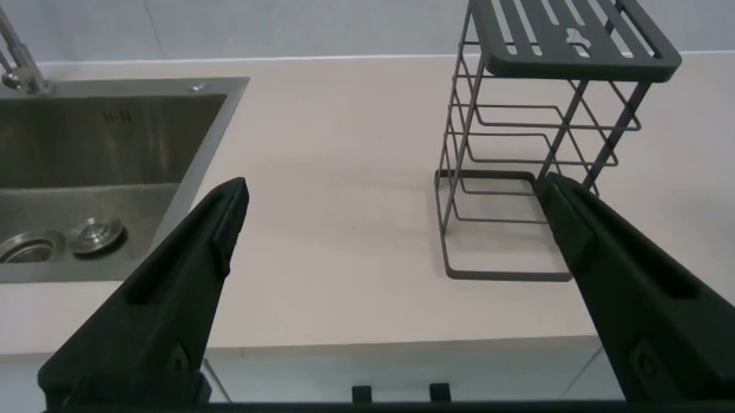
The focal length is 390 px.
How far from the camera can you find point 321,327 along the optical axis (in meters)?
0.295

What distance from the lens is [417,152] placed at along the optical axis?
0.466m

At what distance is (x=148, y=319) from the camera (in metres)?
0.072

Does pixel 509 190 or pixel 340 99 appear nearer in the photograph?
pixel 509 190

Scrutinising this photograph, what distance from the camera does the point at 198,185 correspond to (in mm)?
422

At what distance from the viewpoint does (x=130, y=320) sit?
7.1 centimetres

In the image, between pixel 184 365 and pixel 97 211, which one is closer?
pixel 184 365

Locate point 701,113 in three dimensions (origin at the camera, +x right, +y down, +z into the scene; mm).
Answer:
(467, -130, 531)

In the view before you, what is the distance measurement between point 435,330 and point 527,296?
3.34 inches

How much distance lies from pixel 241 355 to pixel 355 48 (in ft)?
1.898

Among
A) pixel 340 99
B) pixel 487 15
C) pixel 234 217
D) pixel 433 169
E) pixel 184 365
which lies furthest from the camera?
pixel 340 99

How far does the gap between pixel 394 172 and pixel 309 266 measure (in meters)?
0.157

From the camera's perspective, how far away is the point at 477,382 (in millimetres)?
337

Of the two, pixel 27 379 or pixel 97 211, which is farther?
pixel 97 211

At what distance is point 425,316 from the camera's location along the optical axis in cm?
30.0

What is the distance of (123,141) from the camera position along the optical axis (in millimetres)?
629

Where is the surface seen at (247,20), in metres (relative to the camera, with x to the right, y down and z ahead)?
(-0.210, -0.323, 0.667)

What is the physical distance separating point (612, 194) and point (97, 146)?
2.466ft

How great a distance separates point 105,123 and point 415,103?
495 mm

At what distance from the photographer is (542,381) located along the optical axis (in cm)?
33.9

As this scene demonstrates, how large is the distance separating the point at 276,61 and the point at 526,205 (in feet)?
1.639

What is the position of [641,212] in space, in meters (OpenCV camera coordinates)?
(0.276, 0.007, 0.383)

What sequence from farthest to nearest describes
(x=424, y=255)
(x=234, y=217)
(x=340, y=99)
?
(x=340, y=99) → (x=424, y=255) → (x=234, y=217)
